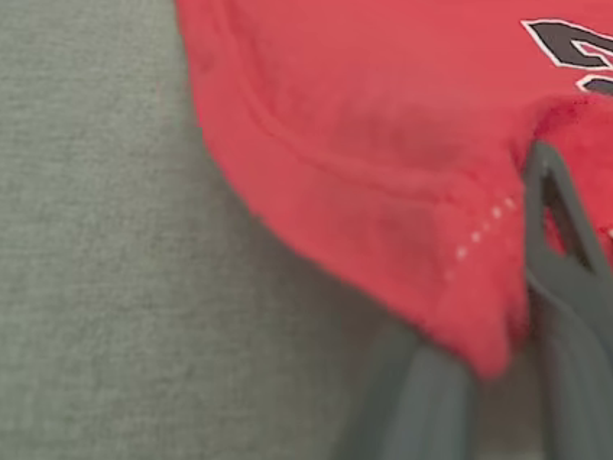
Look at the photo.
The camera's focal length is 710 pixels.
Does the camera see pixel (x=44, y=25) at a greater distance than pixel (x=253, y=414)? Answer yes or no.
yes
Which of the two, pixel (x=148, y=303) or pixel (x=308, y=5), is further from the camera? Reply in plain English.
Comparing how far pixel (x=148, y=303) and pixel (x=308, y=5) are from the camera, the farther is pixel (x=308, y=5).
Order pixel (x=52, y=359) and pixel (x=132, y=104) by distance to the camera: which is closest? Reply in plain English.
Looking at pixel (x=52, y=359) and pixel (x=132, y=104), the camera sits closer to pixel (x=52, y=359).
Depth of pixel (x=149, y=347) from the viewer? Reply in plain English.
Pixel (x=149, y=347) appears at a camera distance of 7.0 inches.
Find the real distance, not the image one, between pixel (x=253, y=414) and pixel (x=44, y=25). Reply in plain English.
The Euclidean distance from pixel (x=253, y=414) to pixel (x=44, y=25) measures 6.6 inches.
